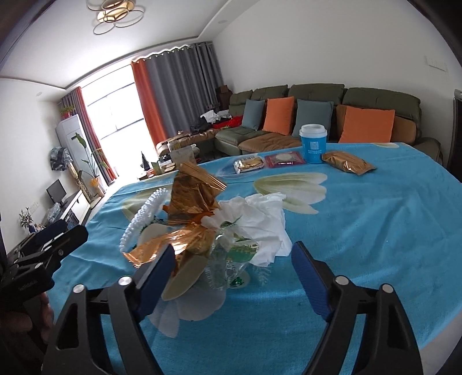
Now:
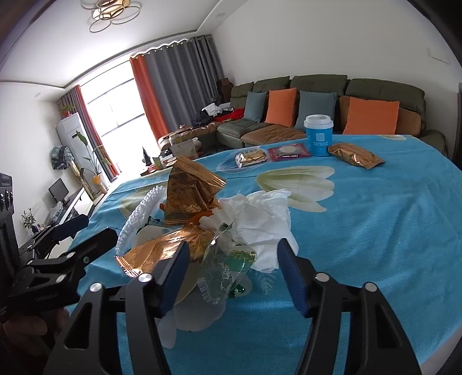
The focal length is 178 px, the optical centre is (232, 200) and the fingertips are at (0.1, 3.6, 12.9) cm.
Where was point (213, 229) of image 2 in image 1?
[214, 227]
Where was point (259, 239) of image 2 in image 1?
[256, 236]
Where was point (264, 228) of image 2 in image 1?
[260, 226]
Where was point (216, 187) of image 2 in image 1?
[217, 190]
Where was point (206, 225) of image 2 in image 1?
[208, 224]
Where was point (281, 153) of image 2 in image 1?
[278, 160]
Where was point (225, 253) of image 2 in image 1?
[224, 249]
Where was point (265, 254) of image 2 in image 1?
[261, 249]
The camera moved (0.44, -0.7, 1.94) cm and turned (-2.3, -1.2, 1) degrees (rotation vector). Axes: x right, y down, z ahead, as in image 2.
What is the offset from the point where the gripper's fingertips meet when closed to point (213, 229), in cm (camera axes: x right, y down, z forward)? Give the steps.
Match in image 1: (214, 227)
Lens distortion: small
Without the rotation = (214, 227) rotated by (2.3, 1.2, -1) degrees = (218, 220)
Shift in y = 220 - 229 = -9 px, too small to triangulate
Depth: about 17.8 cm
Right of the camera = (x - centre x) * depth / focal length = (213 - 232) * 17.8 / 178 = -1.9 cm
Down from the camera = (y - centre y) * depth / focal length = (229 - 200) * 17.8 / 178 = 2.9 cm
Offset = (right, down, depth) - fingertips = (-1.9, 2.9, 17.8) - (0.1, 3.6, 12.9) = (-2.0, -0.7, 4.9) cm
Between the fingers? no
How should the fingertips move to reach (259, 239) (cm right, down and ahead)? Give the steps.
Match in image 1: (256, 236)
Lens distortion: small
Without the rotation = (256, 236) rotated by (2.3, 1.2, -1) degrees = (260, 228)
Shift in y = 228 - 239 = -11 px
Pixels from centre = 228 - 200 = 28 px
Depth = (focal length * move down - pixels from centre * move ahead) / shift = (178 * (-0.7) - 28 * 1.94) / (-11) = (-124.6 - 54.32) / (-11) = -178.92 / (-11) = 16.3 cm
Right of the camera: about 2.6 cm
Down from the camera: about 3.7 cm
Offset = (right, down, depth) - fingertips = (2.6, 3.7, 16.3) - (0.1, 3.6, 12.9) = (2.5, 0.1, 3.4) cm
Between the fingers? no
